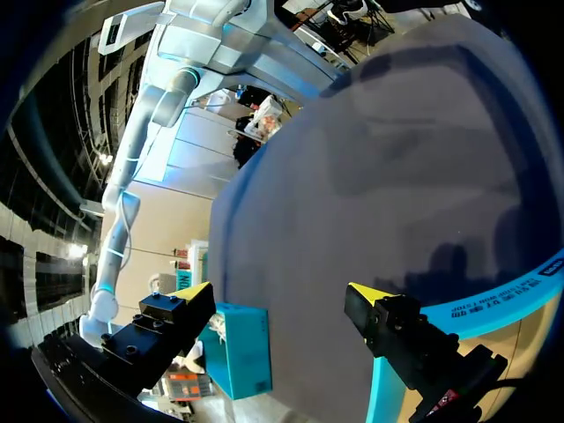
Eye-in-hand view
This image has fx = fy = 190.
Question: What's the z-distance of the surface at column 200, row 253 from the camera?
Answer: 180 centimeters

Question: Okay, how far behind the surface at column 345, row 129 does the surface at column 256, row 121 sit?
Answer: 199 centimeters

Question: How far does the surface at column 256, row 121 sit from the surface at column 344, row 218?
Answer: 248 centimeters

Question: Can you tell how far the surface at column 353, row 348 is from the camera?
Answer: 28 centimeters

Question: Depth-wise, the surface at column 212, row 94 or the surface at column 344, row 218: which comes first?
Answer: the surface at column 344, row 218

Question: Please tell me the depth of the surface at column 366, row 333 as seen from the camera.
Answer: 8 centimeters

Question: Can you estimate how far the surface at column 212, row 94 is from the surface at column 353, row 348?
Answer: 370 centimeters

